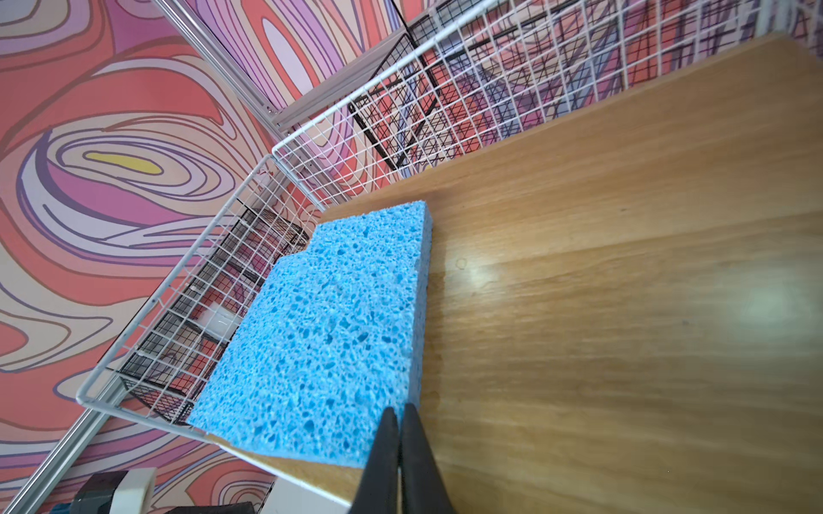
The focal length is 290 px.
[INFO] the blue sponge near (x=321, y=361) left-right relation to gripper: left
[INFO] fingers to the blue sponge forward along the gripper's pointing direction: 0.036 m
